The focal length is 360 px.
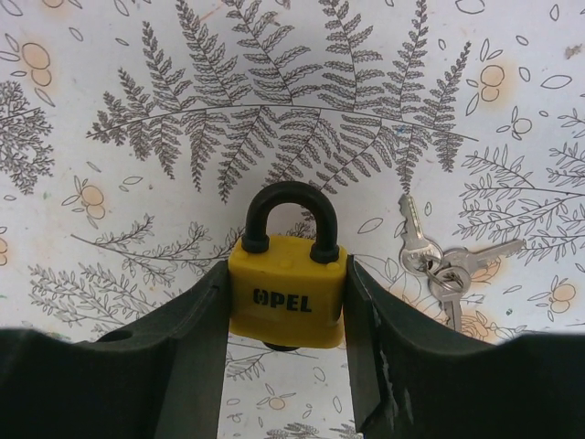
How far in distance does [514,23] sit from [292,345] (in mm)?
144

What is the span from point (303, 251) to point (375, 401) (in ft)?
0.203

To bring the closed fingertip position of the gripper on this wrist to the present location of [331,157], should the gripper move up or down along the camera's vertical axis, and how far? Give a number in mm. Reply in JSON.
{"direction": "up", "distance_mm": 47}

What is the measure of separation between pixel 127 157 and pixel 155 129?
0.019 meters

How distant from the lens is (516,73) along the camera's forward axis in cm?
13.6

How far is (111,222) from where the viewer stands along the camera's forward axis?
0.169 metres

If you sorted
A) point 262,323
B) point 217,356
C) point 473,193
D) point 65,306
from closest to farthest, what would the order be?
point 217,356, point 262,323, point 473,193, point 65,306

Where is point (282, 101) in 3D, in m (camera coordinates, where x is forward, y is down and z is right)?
(0.145, -0.049, -0.004)

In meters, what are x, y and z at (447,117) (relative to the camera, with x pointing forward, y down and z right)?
(0.143, -0.043, 0.062)

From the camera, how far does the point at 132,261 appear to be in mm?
176

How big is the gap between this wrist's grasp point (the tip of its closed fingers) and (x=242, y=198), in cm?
3.9

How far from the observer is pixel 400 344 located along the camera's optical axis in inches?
2.66

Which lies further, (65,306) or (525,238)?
(65,306)

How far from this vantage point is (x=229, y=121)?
0.149 m

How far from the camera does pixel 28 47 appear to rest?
0.467 feet

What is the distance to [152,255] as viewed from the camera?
0.174 metres

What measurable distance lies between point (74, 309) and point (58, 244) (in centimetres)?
3.8

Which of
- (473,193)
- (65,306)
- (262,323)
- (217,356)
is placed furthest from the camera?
(65,306)

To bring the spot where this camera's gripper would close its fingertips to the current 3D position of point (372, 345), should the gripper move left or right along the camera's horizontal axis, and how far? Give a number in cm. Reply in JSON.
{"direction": "right", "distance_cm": 2.1}

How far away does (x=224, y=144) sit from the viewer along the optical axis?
15.3 centimetres

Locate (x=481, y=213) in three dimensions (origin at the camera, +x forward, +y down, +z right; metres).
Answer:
(0.157, -0.004, 0.083)

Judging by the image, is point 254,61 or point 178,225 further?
point 178,225

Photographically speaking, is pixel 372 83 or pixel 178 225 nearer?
pixel 372 83

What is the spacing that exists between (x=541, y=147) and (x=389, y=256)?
77mm

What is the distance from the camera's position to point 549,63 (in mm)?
134

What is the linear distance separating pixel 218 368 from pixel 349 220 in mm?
85

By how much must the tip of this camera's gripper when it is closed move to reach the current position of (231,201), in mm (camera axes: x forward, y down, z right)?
(13, -29, -26)
